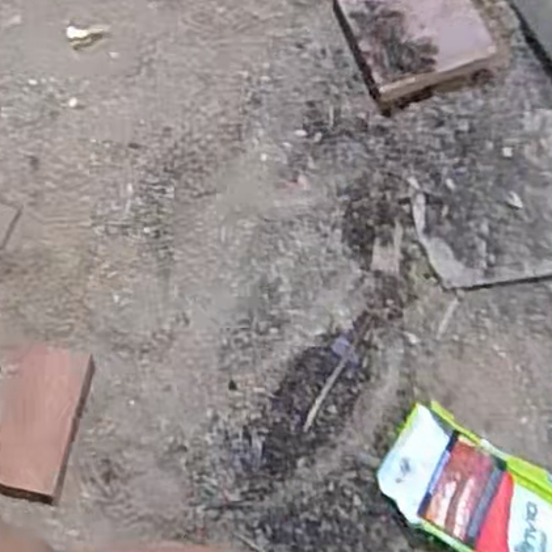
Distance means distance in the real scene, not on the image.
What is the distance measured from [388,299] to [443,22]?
7.25 inches

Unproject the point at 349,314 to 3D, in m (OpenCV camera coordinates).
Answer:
(0.041, 0.021, 0.465)

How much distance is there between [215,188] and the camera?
19.07 inches

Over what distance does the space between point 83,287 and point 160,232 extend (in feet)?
0.183

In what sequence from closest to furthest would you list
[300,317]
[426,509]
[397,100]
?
[426,509]
[300,317]
[397,100]

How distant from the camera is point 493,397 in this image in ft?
1.510

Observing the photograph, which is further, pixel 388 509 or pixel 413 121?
pixel 413 121

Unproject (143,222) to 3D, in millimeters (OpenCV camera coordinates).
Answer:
(-79, -32, 472)

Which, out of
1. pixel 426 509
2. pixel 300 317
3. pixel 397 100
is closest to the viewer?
pixel 426 509

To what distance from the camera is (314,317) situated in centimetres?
46.3

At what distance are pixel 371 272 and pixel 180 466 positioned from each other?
0.508 ft

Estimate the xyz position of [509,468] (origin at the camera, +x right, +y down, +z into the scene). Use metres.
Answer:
(0.122, 0.101, 0.436)

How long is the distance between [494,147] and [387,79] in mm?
78

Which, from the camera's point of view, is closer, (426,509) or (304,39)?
(426,509)

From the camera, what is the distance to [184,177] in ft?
1.591

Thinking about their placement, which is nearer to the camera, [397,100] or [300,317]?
[300,317]

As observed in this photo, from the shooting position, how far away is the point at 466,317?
1.547ft

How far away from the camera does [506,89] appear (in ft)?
1.704

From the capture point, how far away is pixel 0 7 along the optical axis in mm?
510

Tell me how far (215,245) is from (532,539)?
0.230 meters

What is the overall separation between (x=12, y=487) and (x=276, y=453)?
139mm

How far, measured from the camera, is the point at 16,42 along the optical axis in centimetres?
50.3

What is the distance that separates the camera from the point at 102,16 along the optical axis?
0.514 metres
